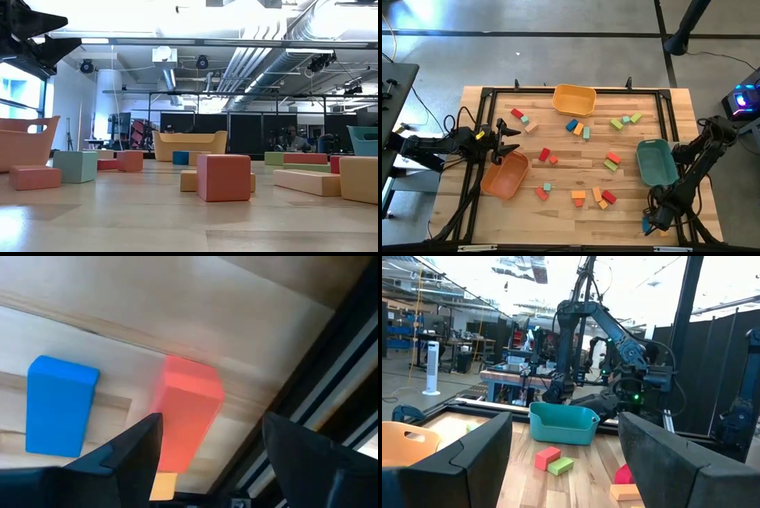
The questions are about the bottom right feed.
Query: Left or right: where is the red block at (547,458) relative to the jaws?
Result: left
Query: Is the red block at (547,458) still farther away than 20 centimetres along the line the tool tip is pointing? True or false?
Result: true
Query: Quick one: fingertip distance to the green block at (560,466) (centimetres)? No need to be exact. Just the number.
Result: 42
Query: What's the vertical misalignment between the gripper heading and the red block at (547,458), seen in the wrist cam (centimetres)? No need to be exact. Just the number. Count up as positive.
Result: -27
